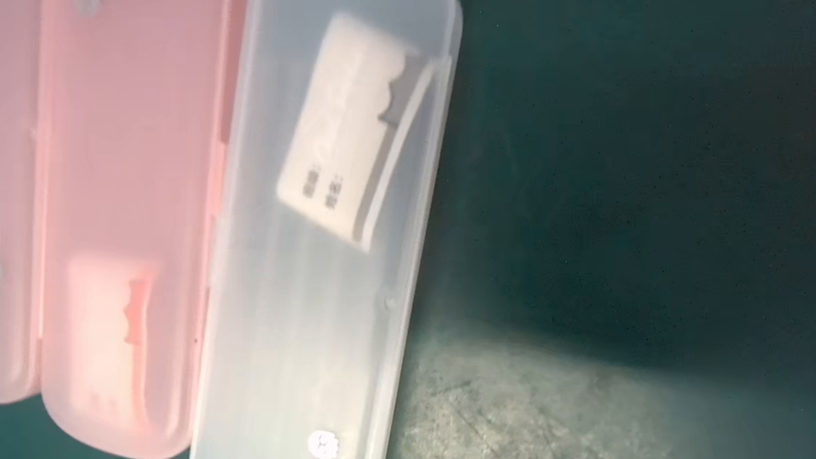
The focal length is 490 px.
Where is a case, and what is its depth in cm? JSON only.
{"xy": [351, 43], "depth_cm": 17.4}
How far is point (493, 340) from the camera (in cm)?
18.0
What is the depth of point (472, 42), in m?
0.17
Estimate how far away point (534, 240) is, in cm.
17.5
